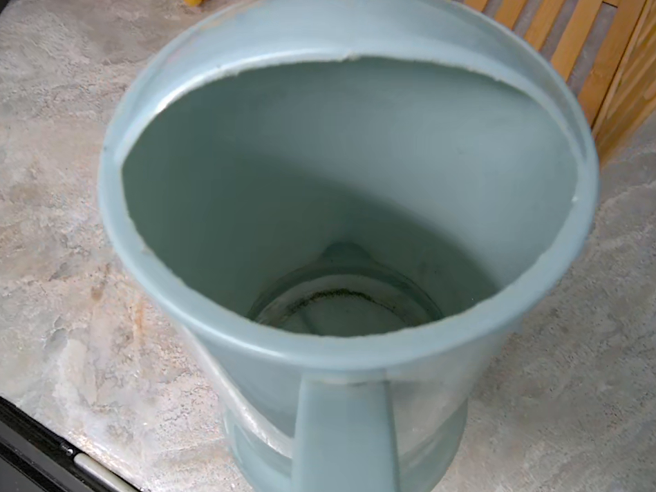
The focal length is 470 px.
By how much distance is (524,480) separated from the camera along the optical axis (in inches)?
12.51

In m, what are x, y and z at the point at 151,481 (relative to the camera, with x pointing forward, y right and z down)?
(0.336, -0.128, 0.160)

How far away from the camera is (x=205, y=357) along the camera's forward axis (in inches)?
3.91

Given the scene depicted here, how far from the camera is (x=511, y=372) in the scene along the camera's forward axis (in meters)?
0.34

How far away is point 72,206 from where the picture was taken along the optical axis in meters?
0.41

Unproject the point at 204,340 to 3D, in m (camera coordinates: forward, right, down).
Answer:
(0.090, -0.023, 0.017)

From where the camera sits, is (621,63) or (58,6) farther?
(58,6)

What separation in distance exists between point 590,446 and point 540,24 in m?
0.33

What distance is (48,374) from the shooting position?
36.3 centimetres

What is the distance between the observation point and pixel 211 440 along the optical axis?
0.34 m

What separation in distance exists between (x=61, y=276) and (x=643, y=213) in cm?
47.9

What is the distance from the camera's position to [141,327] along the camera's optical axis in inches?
14.61

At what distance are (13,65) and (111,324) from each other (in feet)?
0.88

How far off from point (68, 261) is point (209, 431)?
0.18 m

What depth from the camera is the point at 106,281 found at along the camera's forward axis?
384 mm

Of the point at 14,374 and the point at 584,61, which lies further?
the point at 584,61

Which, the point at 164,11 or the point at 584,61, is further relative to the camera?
the point at 164,11

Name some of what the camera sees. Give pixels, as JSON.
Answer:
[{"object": "pale blue watering can", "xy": [307, 157]}]
